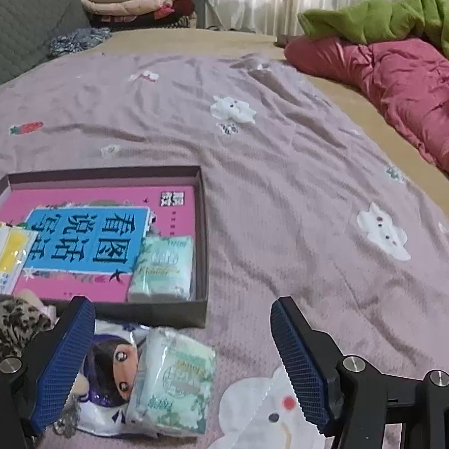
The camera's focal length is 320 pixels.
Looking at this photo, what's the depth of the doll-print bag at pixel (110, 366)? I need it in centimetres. 21.3
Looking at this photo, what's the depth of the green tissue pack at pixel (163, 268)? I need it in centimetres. 27.7
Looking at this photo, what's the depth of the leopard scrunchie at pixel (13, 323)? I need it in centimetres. 19.7
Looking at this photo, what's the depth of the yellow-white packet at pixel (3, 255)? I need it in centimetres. 31.4
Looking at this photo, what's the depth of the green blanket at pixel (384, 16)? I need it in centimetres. 68.9
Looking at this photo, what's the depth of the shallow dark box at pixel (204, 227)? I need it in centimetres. 33.7
